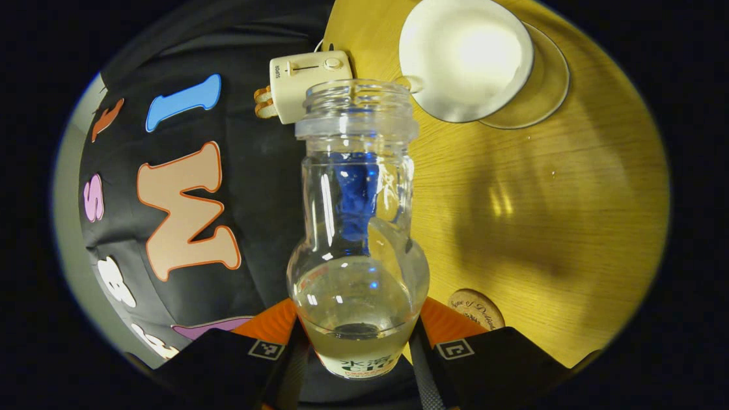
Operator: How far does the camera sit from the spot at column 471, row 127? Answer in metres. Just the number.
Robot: 0.150
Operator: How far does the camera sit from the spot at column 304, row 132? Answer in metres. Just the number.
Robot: 0.071
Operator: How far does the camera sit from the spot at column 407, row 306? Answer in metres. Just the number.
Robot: 0.080
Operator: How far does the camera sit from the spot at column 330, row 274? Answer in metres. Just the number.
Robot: 0.077
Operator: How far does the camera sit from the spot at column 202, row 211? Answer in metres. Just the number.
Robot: 0.389
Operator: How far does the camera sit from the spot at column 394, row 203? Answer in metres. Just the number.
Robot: 0.078
